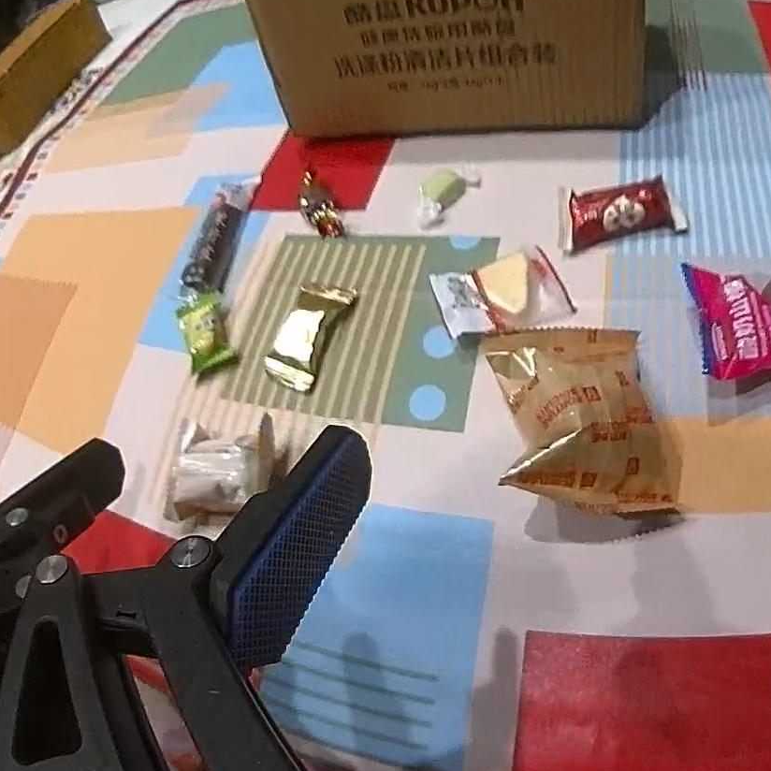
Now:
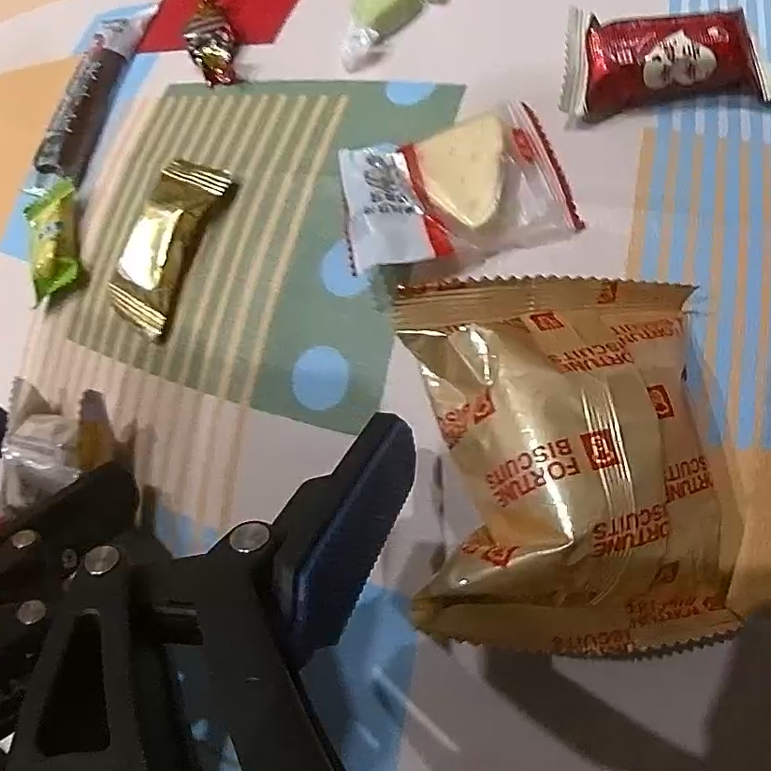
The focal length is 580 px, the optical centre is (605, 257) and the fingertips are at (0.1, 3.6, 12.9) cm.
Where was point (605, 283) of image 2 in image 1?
[590, 331]
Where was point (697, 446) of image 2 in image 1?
[644, 403]
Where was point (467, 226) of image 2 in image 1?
[511, 313]
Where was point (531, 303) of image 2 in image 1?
[553, 340]
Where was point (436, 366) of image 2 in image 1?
[505, 371]
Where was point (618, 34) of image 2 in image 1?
[587, 200]
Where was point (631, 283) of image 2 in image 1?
[604, 330]
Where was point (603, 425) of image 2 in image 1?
[592, 384]
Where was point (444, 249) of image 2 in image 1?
[500, 325]
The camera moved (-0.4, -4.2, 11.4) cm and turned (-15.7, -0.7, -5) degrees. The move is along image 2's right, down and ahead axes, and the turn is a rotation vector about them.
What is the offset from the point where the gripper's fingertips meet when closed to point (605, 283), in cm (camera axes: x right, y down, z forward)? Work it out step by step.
In image 1: (590, 331)
Lens distortion: small
Corrected for the turn = (590, 331) rotated by (15.7, 0.7, 5) degrees = (598, 170)
Parallax in y = 170 - 283 = -113 px
Pixels from centre = 170 - 257 = -87 px
Depth = (focal length * move down - pixels from centre * move ahead) / parallax = (580 * (-4.2) - (-87) * 11.4) / (-113) = (-2436 - (-991.8)) / (-113) = -1444.2 / (-113) = 12.8 cm
Right of the camera = (x - centre x) * depth / focal length = (605 - 605) * 12.8 / 580 = 0.0 cm
Down from the camera = (y - centre y) * depth / focal length = (283 - 257) * 12.8 / 580 = 0.6 cm
Offset = (right, down, depth) - fingertips = (0.0, 0.6, 12.8) - (0.1, 3.6, 12.9) = (-0.1, -3.0, -0.1) cm
Would closing now pinch that exact spot? no
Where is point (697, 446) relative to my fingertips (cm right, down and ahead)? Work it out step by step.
In image 1: (644, 403)
Lens distortion: small
Corrected for the turn = (644, 403) rotated by (15.7, 0.7, 5) degrees = (644, 244)
Parallax in y = 244 - 446 = -202 px
Pixels from centre = 244 - 257 = -13 px
Depth = (focal length * move down - pixels from centre * move ahead) / parallax = (580 * (-4.2) - (-13) * 11.4) / (-202) = (-2436 - (-148.2)) / (-202) = -2287.8 / (-202) = 11.3 cm
Right of the camera ~ 1.9 cm
Down from the camera ~ 3.9 cm
Offset = (right, down, depth) - fingertips = (1.9, 3.9, 11.3) - (0.1, 3.6, 12.9) = (1.8, 0.3, -1.6) cm
Would closing now pinch that exact spot? yes
